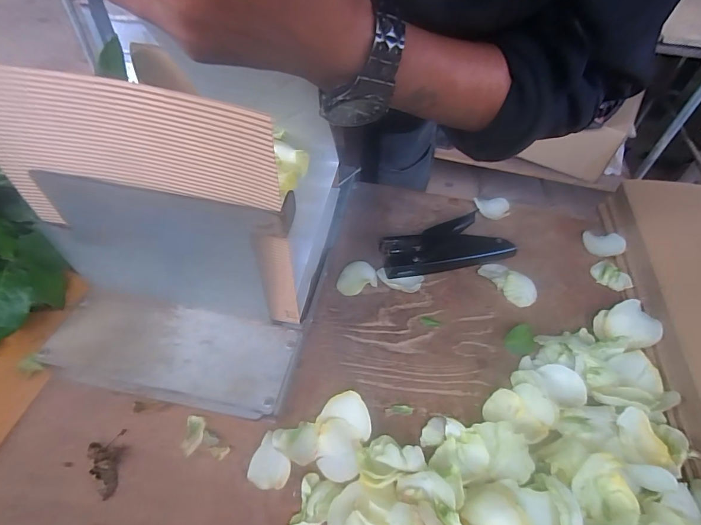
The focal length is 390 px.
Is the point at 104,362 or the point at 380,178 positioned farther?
the point at 380,178

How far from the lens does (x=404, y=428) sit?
1.130 feet

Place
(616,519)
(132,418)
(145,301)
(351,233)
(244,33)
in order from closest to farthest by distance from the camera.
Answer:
(244,33), (616,519), (132,418), (145,301), (351,233)

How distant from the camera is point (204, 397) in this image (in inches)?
12.91

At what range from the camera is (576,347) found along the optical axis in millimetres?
371

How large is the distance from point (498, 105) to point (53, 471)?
1.449ft

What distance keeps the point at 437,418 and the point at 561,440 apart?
10.0cm

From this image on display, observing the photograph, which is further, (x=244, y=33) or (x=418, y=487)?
(x=418, y=487)

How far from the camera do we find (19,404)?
34.0cm

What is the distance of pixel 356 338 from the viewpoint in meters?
0.40

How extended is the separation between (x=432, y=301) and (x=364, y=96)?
26.2cm

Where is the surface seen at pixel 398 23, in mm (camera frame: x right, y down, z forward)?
(26, -127, 206)

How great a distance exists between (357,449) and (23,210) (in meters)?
0.45

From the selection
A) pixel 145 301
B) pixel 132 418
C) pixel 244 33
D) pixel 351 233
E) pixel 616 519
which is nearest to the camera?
pixel 244 33

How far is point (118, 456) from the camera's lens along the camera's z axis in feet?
1.04

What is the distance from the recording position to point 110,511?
29.3 cm

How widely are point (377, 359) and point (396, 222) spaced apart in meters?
0.19

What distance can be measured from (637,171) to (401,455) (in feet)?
4.09

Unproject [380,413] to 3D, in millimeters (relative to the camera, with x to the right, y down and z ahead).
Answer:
(27, 136, 348)

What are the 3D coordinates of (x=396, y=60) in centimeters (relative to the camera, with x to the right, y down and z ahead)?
(2.5, -11.2, 21.6)

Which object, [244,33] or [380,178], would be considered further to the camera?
[380,178]

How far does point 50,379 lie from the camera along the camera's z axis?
13.75 inches

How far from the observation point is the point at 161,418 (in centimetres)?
33.8
